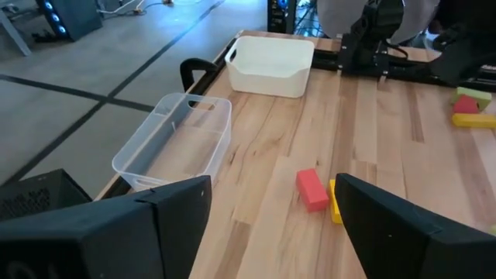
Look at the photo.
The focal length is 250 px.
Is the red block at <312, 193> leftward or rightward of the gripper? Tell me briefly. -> Right, judging by the image.
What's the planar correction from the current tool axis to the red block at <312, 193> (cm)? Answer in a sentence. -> Move the gripper 8.4 cm right and 14.9 cm down.
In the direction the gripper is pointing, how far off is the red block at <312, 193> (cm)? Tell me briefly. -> Something like 23.8 cm.
